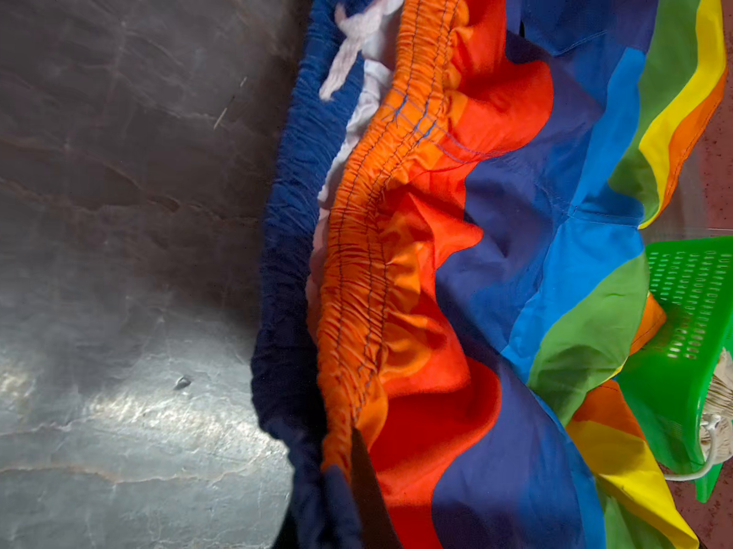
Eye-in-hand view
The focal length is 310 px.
Tell me the distance from the viewpoint to the surface at (41, 175). I need it in m.
about 0.091 meters
Tell me the distance from the viewpoint to the surface at (524, 19). I need it in m.
about 0.202 meters
Tell me the distance from the viewpoint to the surface at (505, 455). I need it in m.
about 0.181 meters
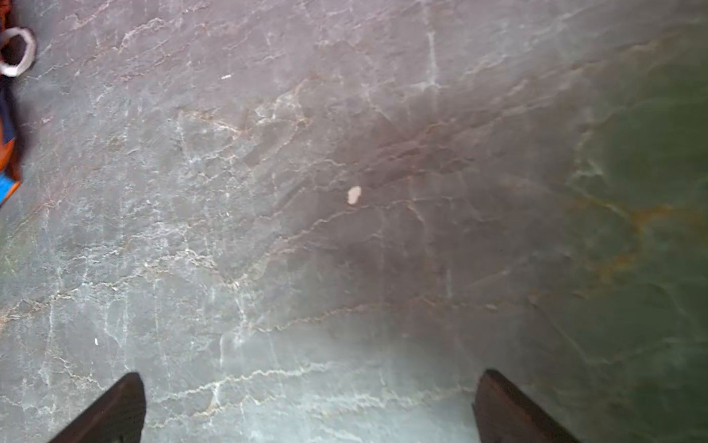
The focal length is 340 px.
Tell me the distance from the viewpoint to the surface at (273, 387). I need it in m.
about 0.148 meters
Tell me the distance from the viewpoint to the surface at (355, 196). I need it in m.
about 0.146 meters
Tell me the distance from the viewpoint to the surface at (383, 391). I need it in m.
about 0.135 meters
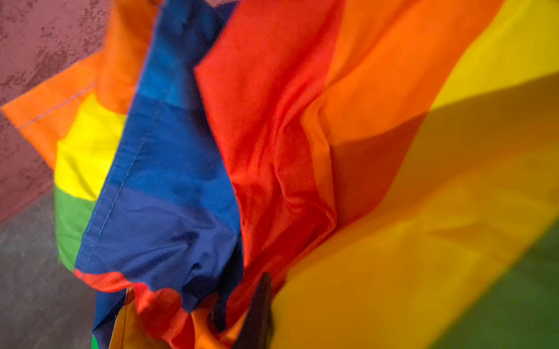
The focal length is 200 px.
Tell me the distance from the viewpoint to the surface at (93, 178). I need it in m.
about 0.114 meters
Tell me the distance from the viewpoint to the surface at (50, 286). I need it in m.
about 0.368 meters
Tell me the distance from the viewpoint to the surface at (117, 273). I need it in m.
about 0.135 meters
